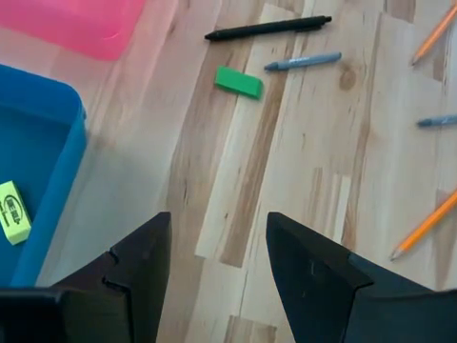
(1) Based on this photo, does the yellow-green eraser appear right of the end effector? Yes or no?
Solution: no
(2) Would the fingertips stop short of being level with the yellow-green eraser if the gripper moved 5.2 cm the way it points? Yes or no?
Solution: yes
